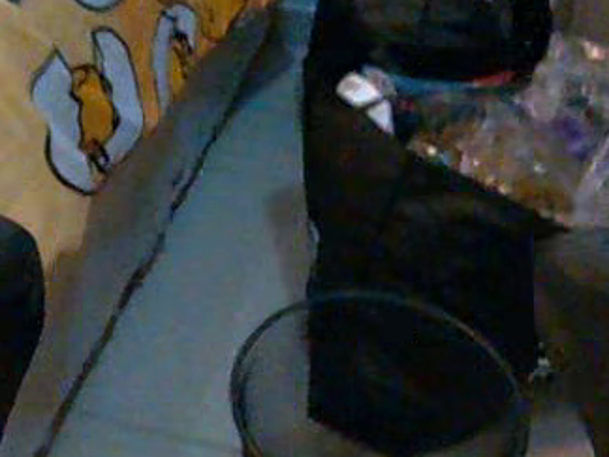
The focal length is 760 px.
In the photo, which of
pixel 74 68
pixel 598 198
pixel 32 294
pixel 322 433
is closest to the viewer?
pixel 32 294

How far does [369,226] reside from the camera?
2.762 feet

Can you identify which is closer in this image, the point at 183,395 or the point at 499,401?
the point at 499,401

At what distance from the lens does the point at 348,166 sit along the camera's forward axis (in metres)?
0.87

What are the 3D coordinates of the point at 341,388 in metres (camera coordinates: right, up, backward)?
(0.040, -0.180, -0.883)

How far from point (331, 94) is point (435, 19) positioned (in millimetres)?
277

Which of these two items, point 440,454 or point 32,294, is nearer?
point 32,294

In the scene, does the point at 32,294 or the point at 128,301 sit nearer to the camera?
the point at 32,294

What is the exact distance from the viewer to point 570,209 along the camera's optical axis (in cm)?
76.8

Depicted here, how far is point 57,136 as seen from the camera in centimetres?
60.7

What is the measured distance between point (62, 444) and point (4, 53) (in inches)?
19.38

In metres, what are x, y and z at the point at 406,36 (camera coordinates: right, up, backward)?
(0.150, 0.282, -1.125)

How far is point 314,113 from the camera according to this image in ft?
3.08

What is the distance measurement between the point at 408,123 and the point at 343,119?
109mm

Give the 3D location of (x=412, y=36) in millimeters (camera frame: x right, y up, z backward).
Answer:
(158, 282, -1124)

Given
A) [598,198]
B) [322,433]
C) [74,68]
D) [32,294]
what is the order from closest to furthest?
[32,294], [74,68], [598,198], [322,433]

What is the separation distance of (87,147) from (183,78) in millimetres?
269

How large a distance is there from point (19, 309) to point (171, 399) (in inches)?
34.20

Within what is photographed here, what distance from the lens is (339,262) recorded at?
2.907 ft

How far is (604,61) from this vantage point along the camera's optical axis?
32.12 inches

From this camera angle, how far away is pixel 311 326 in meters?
0.79

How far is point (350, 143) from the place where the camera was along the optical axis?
86.8cm

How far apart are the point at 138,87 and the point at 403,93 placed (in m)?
0.36
